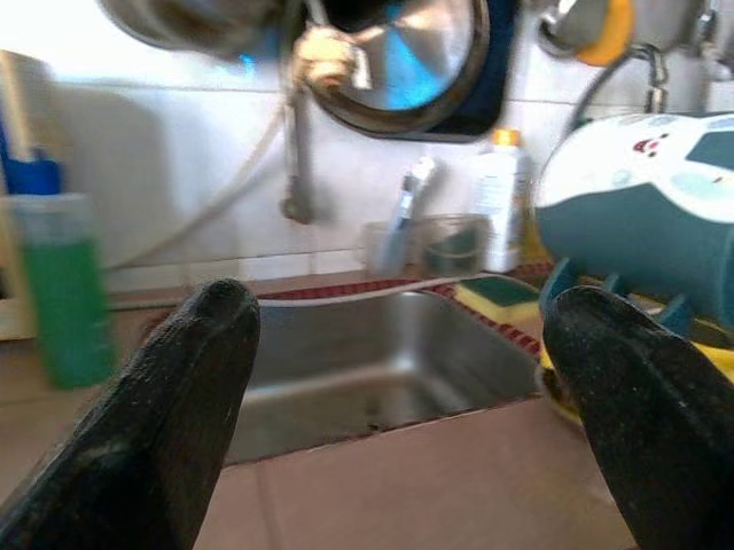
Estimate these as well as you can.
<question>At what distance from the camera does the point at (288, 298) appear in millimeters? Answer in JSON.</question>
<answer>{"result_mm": 645}</answer>
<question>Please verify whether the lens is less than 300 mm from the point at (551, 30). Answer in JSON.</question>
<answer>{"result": false}</answer>
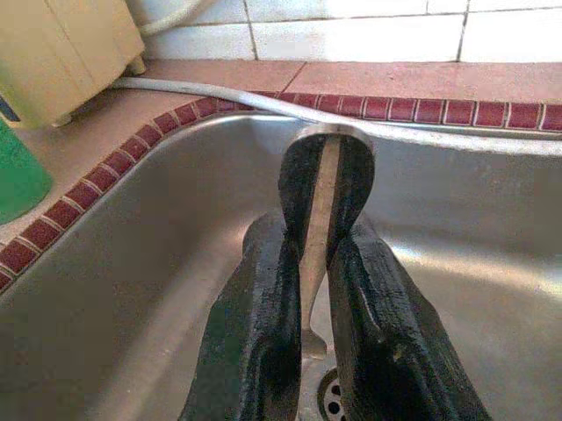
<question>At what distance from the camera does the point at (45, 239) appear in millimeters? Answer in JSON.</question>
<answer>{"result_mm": 230}</answer>
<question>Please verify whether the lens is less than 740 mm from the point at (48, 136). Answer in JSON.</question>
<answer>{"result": true}</answer>
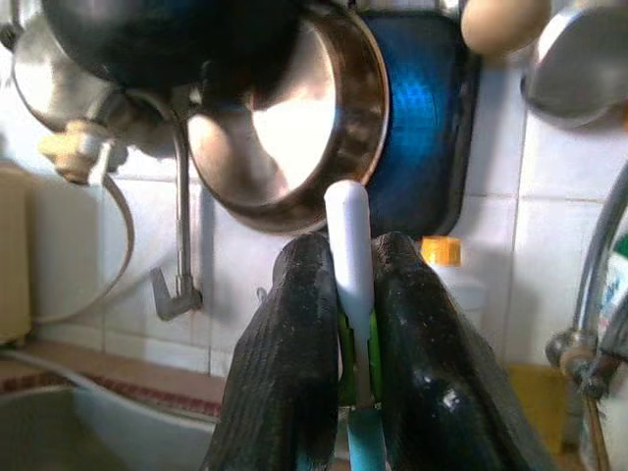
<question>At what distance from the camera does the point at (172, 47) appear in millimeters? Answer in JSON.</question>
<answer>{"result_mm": 367}</answer>
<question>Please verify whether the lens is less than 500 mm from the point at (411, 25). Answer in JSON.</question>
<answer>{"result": true}</answer>
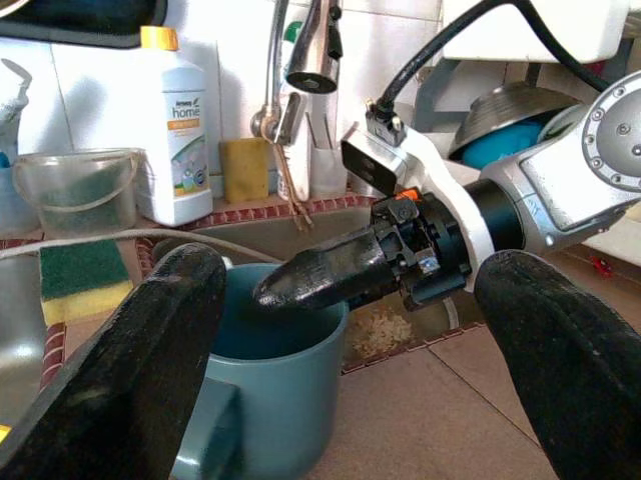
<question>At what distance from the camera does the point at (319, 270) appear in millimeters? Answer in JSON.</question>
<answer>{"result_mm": 191}</answer>
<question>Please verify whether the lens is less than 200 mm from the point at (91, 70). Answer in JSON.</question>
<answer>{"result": false}</answer>
